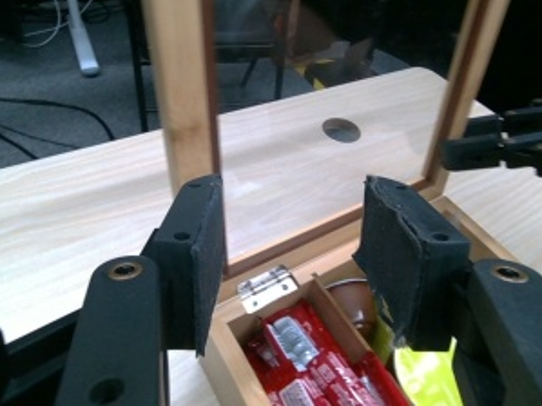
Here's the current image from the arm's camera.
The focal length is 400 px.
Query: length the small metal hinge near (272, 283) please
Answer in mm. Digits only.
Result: 37
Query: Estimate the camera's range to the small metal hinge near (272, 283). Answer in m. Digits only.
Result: 0.255
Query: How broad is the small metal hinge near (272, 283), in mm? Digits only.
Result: 18
